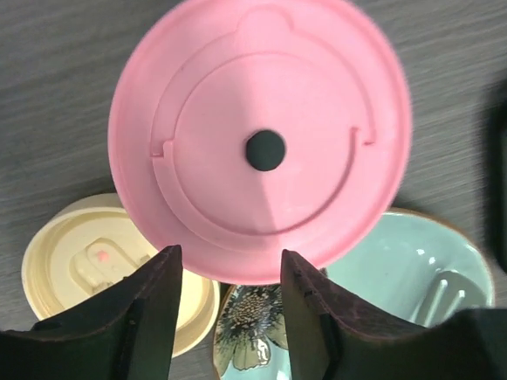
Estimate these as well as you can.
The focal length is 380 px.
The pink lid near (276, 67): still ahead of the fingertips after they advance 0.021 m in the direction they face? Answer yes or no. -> yes
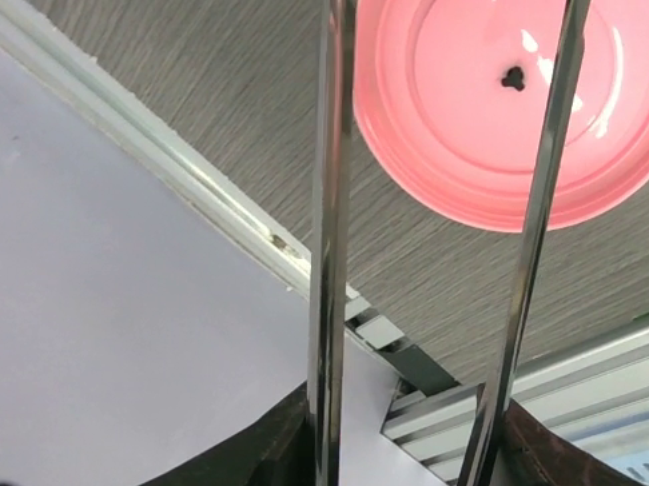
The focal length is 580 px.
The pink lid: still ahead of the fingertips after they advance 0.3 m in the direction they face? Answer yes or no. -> no
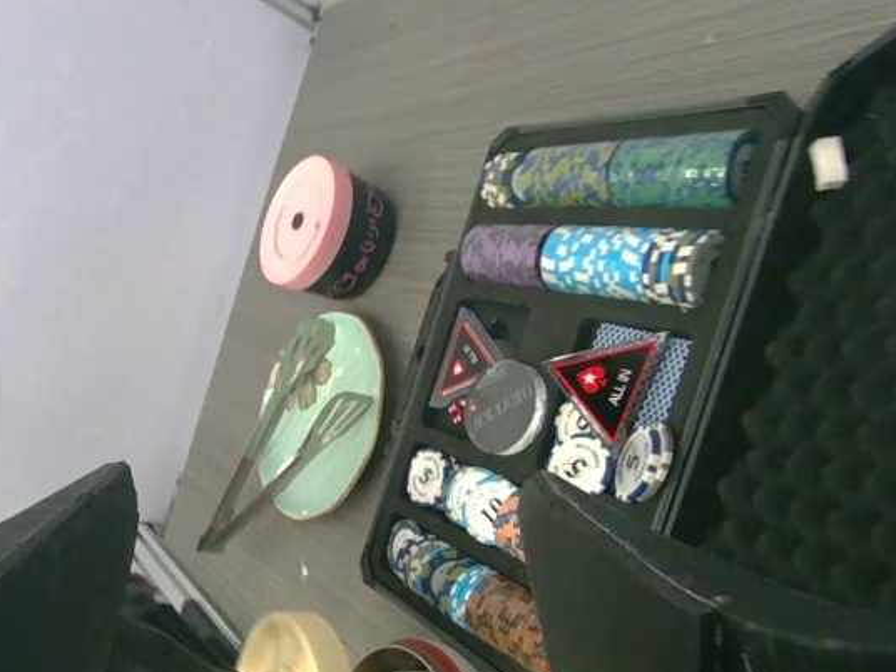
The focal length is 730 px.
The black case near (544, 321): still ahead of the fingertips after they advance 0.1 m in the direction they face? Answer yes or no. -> yes
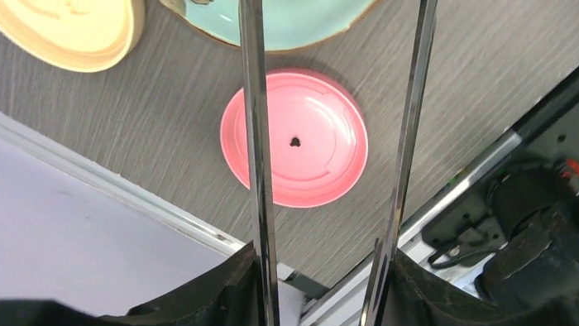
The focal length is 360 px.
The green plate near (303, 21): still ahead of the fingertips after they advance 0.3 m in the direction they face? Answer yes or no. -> no
